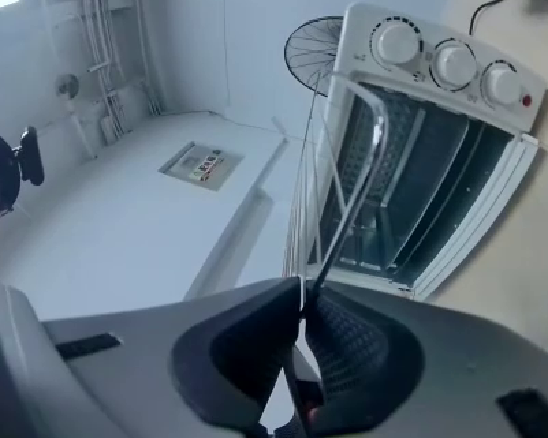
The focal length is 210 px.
Determine whether point 403,292 or point 224,269 is closer to the camera.
A: point 224,269
B: point 403,292
B: point 403,292
Along the viewing direction, how far away is point 239,10?
A: 142 inches
B: 44 inches
C: 79 inches
D: 24 inches
B: 44 inches
Would you say point 451,107 lies more than 4 inches from where the camera is?
A: No
B: Yes
B: Yes
Range to point 135,33?
A: 149 inches
B: 53 inches
C: 89 inches
D: 32 inches
B: 53 inches
Point 205,81 vs point 442,265, which is nearer the lens?
A: point 205,81
B: point 442,265
B: point 442,265
Not the pixel distance, the real one: how far is point 205,81 from point 442,265?
A: 88 inches
B: 133 inches
C: 200 inches
D: 58 inches
A: 88 inches
Based on this photo, what's the distance between point 135,33 and point 451,107?
A: 103 inches
B: 53 inches
A: 103 inches
